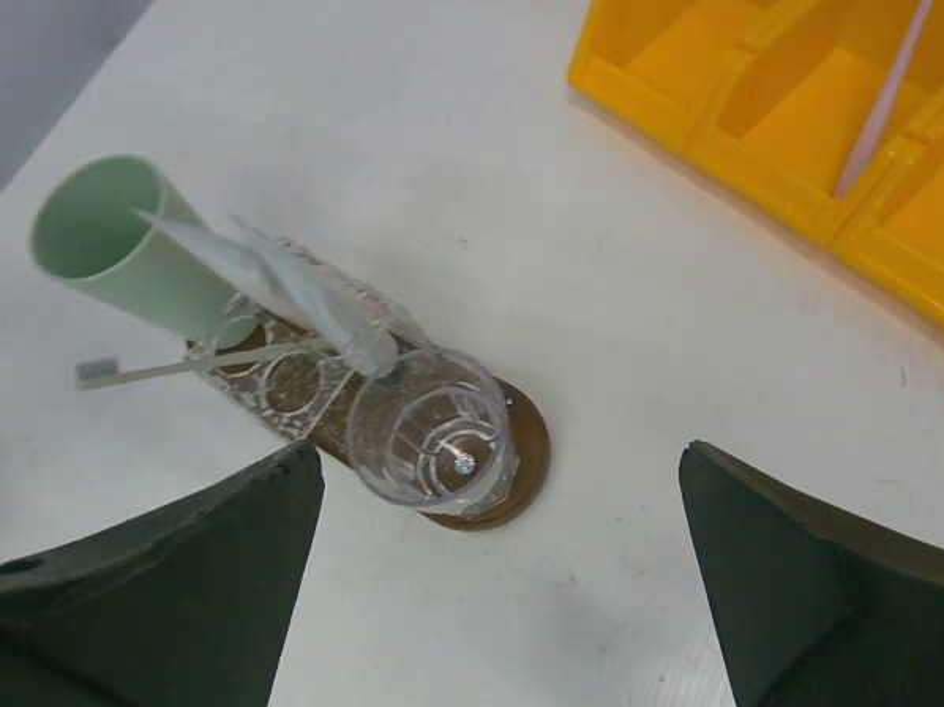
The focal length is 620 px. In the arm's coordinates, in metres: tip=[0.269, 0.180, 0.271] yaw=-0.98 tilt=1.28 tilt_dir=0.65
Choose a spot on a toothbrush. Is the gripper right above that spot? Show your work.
Toothbrush: at (875, 125)
Where the gripper would land: (582, 564)
Gap right in the picture ~ 0.212 m
Gap up in the picture ~ 0.275 m
Picture right, in the arm's axes = (cos(yaw), sin(yaw)) = (cos(-0.98), sin(-0.98)) = (0.557, -0.830)
Picture up, in the arm's axes = (-sin(yaw), cos(yaw)) = (0.830, 0.557)
Move = gap right * picture right + gap up * picture up = 0.212 * (0.557, -0.830) + 0.275 * (0.830, 0.557) = (0.346, -0.023) m
New position = tip + move = (0.269, 0.180) + (0.346, -0.023) = (0.615, 0.157) m
Distance to move = sqrt(0.346**2 + (-0.023)**2) = 0.347 m
Lined up (within 0.02 m)? 0.347 >= 0.02, so no
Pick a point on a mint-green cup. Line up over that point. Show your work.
Mint-green cup: at (92, 243)
Where the gripper would land: (582, 564)
Gap right in the picture ~ -0.287 m
Gap up in the picture ~ 0.186 m
Picture right, in the arm's axes = (cos(yaw), sin(yaw)) = (cos(-0.98), sin(-0.98)) = (0.557, -0.830)
Picture up, in the arm's axes = (-sin(yaw), cos(yaw)) = (0.830, 0.557)
Move = gap right * picture right + gap up * picture up = -0.287 * (0.557, -0.830) + 0.186 * (0.830, 0.557) = (-0.005, 0.342) m
New position = tip + move = (0.269, 0.180) + (-0.005, 0.342) = (0.264, 0.522) m
Distance to move = sqrt((-0.005)**2 + 0.342**2) = 0.342 m
Lined up before moving (within 0.02 m)? 0.342 >= 0.02, so no
